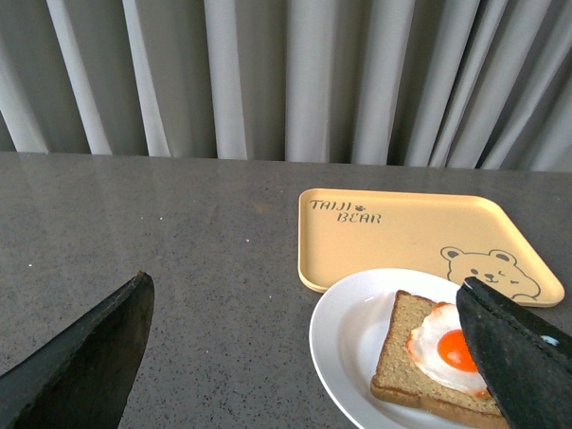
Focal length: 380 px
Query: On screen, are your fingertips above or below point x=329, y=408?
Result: above
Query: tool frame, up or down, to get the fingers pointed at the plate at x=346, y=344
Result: down
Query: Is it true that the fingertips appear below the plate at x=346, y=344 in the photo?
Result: nope
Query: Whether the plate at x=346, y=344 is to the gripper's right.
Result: yep
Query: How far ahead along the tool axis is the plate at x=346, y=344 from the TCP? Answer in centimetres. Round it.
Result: approx. 17 cm
